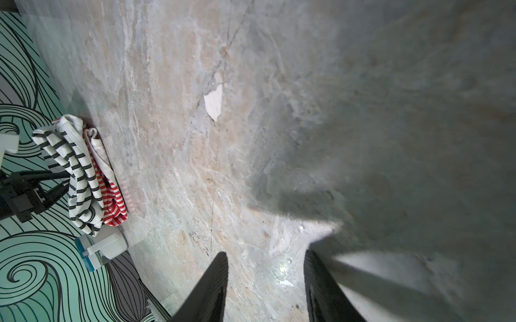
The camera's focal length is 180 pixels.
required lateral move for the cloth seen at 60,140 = left
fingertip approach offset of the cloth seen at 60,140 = 192 millimeters
